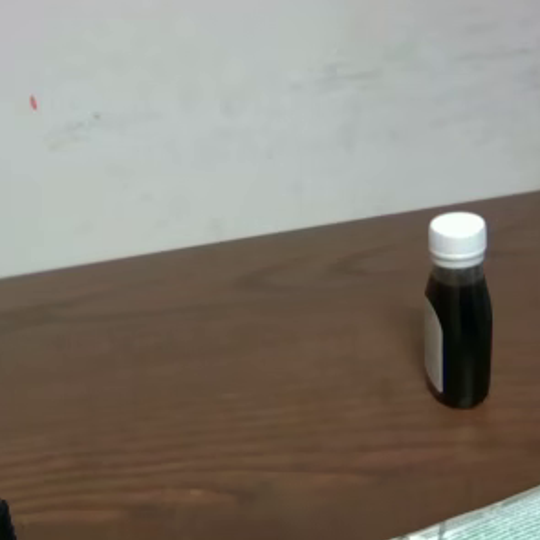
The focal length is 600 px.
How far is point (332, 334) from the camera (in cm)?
44.6
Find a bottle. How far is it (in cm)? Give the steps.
Location: (458, 319)
Edges: (425, 310), (489, 310)
Span in pixels = 489 - 425 = 64 px
True span ≈ 3.5 cm
Depth = focal length × true span / span in pixels = 600 × 3.5 / 64 = 32.8 cm
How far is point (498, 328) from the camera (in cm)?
42.1
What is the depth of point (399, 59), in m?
0.535
